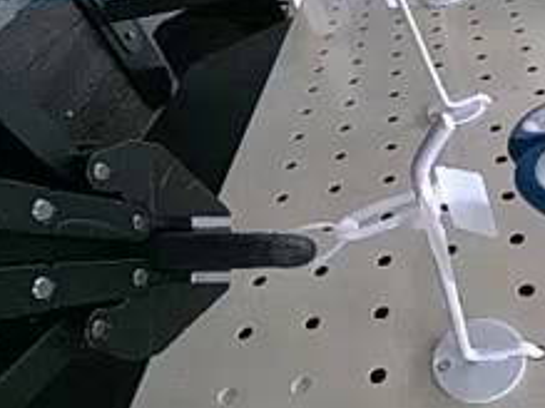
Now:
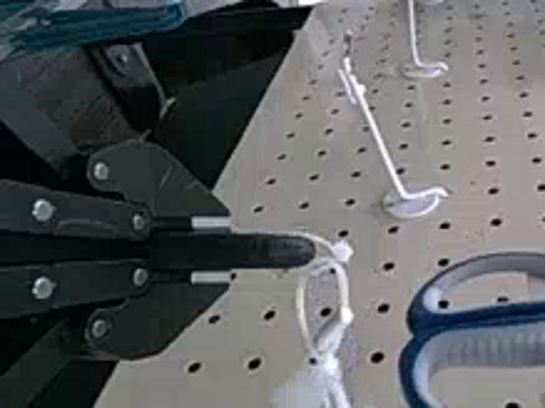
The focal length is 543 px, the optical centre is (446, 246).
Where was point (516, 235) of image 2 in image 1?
out of view
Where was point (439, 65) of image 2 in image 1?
out of view
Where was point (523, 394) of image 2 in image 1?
out of view
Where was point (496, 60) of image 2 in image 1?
out of view
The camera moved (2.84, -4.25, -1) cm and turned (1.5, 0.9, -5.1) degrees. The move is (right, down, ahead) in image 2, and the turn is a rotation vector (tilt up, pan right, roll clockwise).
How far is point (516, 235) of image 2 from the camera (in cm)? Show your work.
In image 1: out of view, so can't triangulate
Estimated depth ≈ 29.5 cm
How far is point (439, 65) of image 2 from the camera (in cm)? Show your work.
In image 1: out of view, so can't triangulate
Estimated depth ≈ 45.2 cm
